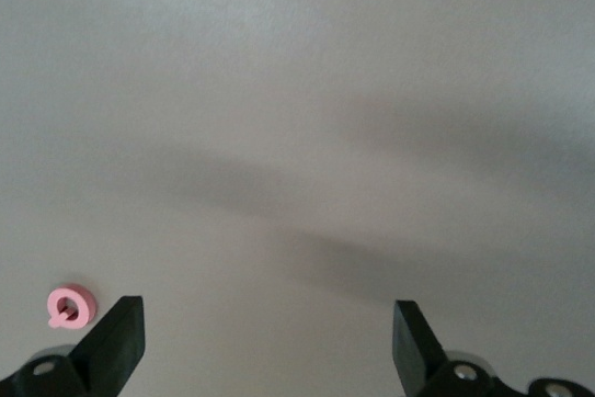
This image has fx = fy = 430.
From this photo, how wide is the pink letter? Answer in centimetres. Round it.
~4 cm

